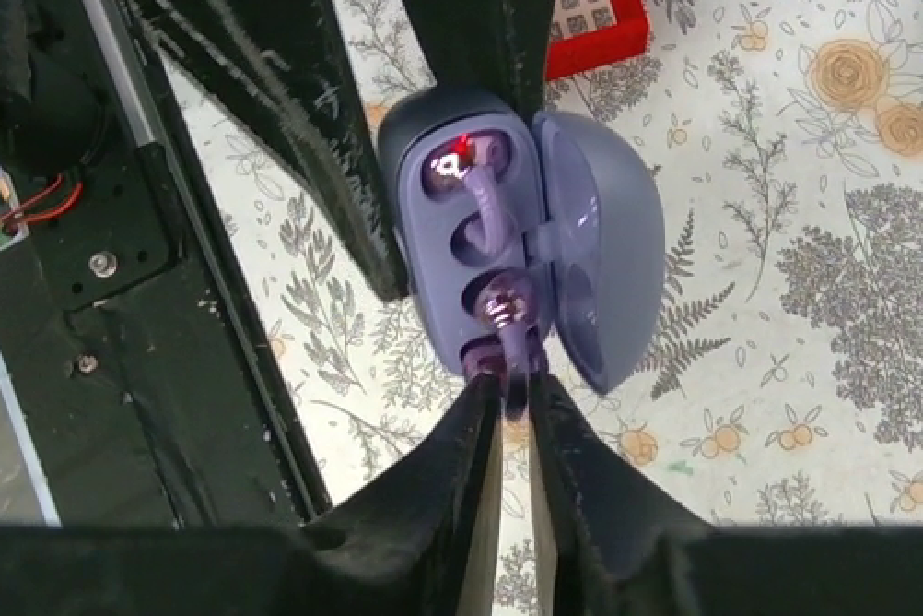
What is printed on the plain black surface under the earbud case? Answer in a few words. It's not plain black; it's white with flowers and leaves.
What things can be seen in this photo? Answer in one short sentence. A purple case with two earbuds, black gripper parts, part of a red object, and dark equipment with red wires are on or around a flower-patterned surface.
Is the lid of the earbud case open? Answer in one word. Yes
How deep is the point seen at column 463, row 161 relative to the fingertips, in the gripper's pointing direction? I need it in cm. 2.4
